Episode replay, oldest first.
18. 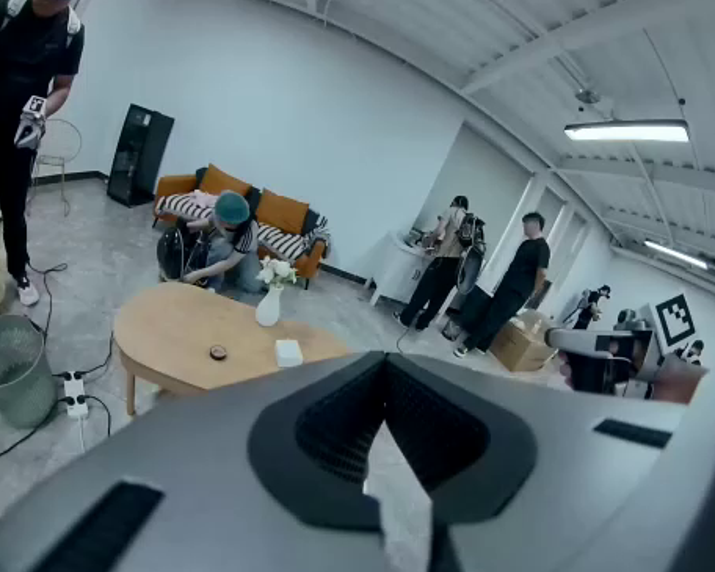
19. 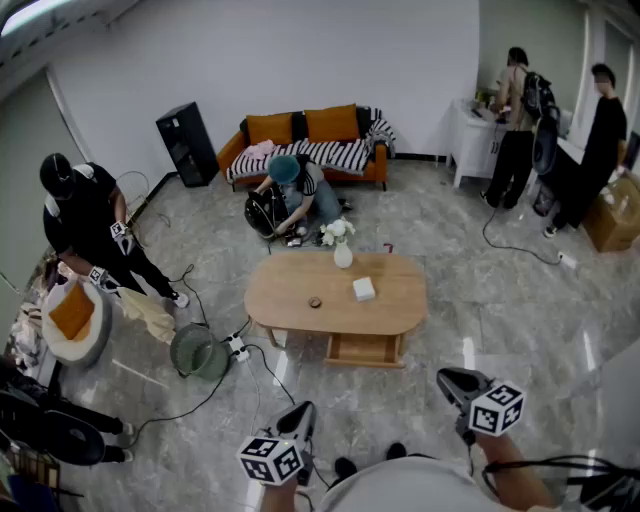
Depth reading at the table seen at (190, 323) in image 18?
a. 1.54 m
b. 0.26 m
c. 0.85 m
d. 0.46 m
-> c.
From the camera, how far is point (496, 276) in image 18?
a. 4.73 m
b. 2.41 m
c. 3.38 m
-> c.
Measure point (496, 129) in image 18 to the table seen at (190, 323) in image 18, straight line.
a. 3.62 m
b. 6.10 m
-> a.
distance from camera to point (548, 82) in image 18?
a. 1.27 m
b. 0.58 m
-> a.
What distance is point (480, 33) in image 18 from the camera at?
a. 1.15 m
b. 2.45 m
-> a.
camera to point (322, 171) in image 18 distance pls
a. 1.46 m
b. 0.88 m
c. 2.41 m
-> c.
